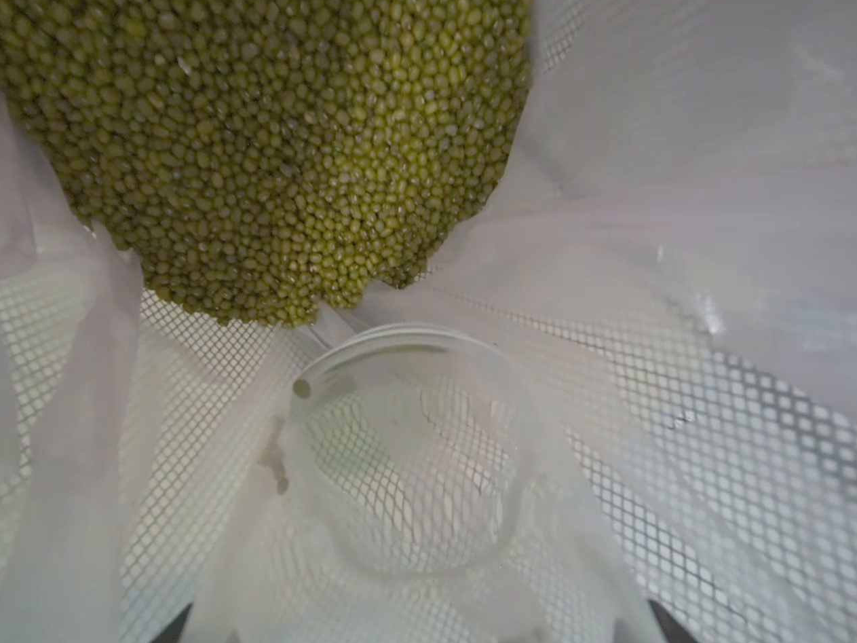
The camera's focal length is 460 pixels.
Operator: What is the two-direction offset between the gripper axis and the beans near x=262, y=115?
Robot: Left by 2.4 inches and up by 3.4 inches
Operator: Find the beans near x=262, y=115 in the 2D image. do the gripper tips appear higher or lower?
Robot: Lower
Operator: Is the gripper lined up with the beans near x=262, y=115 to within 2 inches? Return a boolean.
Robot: False
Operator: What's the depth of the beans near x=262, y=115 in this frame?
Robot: 6.5 inches
